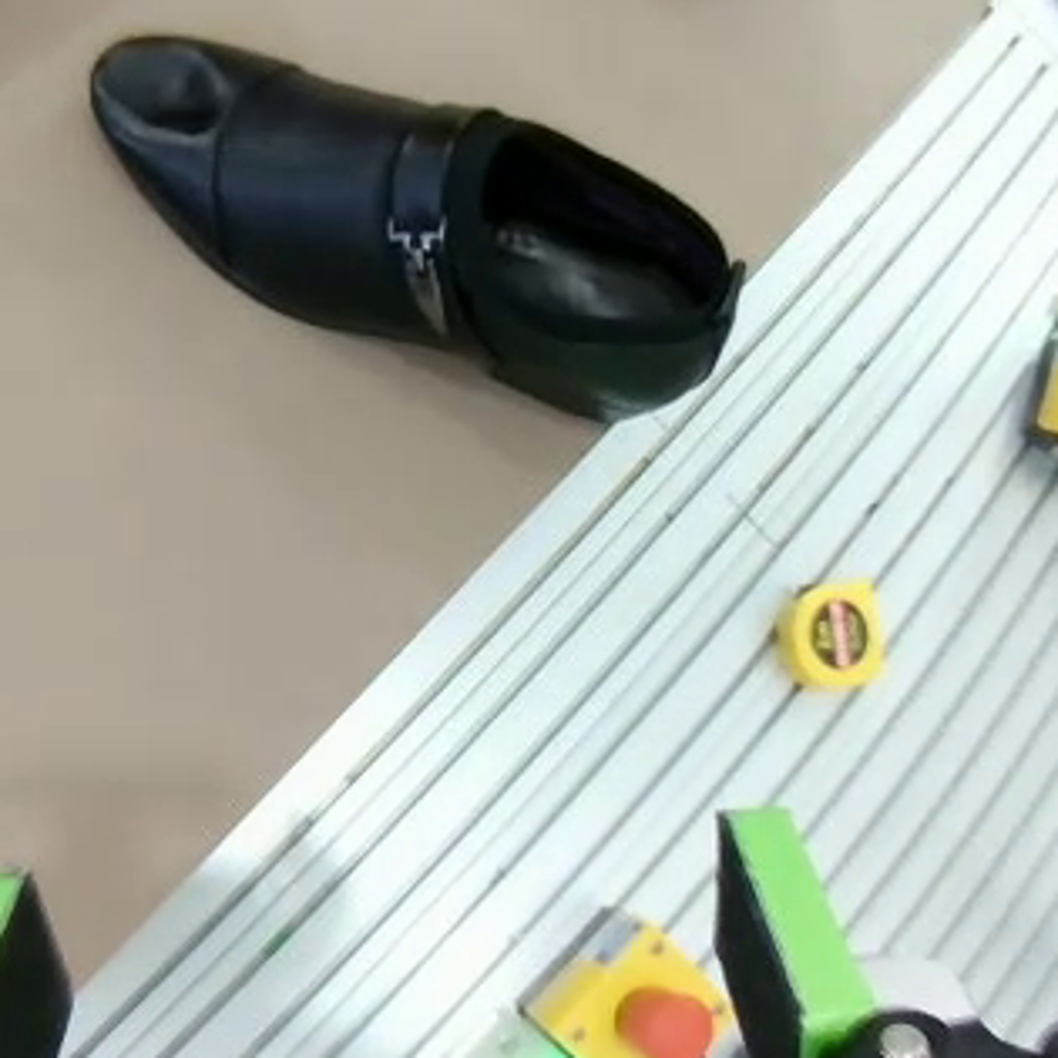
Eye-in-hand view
The gripper's maximum opening is 70 mm. Is the shoe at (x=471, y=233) too wide to go between the fingers? -> yes
Considering only the vertical axis of the image, is the shoe down or up from the slatted metal deck? -> up
Taking the slatted metal deck as the reference, is the shoe farther or closer from the camera's point of view? -> closer
What horizontal direction, left or right, takes the shoe to the slatted metal deck in this picture? -> right
